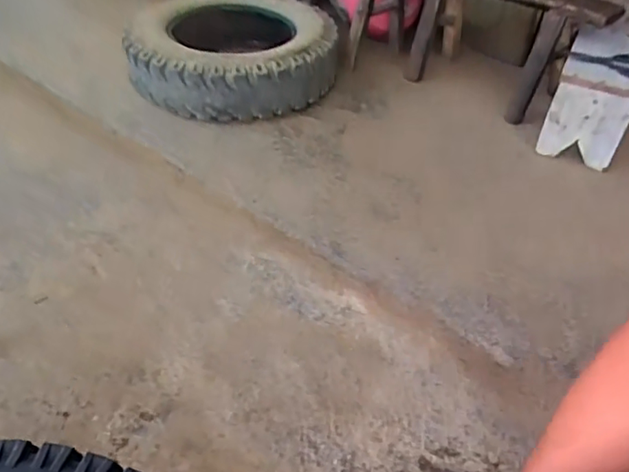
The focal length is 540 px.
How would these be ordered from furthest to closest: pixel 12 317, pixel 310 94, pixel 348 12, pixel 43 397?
pixel 348 12 > pixel 310 94 > pixel 12 317 > pixel 43 397

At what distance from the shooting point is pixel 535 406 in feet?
2.513

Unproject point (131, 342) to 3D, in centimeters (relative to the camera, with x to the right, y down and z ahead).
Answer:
(-27.3, 16.0, 80.5)

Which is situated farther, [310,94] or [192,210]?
[310,94]

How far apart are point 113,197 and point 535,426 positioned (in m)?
0.856

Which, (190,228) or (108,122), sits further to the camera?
(108,122)

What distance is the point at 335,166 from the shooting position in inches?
46.60

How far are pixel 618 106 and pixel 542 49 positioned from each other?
313 millimetres

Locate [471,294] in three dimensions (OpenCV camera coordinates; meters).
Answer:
(0.265, 0.099, 0.907)

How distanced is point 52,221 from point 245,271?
362mm

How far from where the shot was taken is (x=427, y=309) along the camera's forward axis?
88.8 centimetres

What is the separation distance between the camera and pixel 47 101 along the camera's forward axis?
138.7cm

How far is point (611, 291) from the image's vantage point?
904 mm

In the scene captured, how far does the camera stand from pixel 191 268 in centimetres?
94.7

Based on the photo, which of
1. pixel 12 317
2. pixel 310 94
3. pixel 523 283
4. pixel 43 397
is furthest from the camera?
pixel 310 94

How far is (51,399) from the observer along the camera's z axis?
0.723 meters

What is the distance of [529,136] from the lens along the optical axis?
131.1 cm

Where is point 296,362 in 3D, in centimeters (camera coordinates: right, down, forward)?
(-2.7, 18.8, 80.6)

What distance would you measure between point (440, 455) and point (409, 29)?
1644mm

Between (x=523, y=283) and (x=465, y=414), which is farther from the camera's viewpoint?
(x=523, y=283)

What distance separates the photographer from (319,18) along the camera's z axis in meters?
1.405

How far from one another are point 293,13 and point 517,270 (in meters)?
0.944

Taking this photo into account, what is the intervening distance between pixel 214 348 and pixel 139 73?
737 mm
